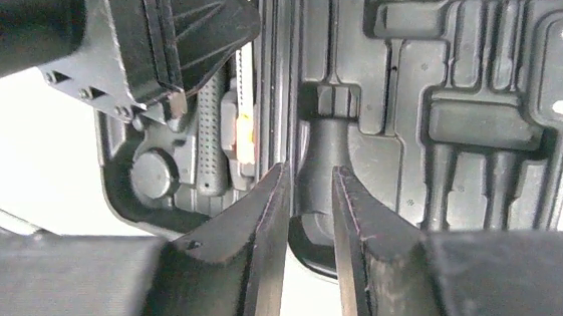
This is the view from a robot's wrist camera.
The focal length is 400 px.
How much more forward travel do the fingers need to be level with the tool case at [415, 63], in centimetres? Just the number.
7.3
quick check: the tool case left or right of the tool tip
right
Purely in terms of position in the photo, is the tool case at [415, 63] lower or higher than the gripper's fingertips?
higher
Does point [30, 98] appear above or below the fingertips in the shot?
above
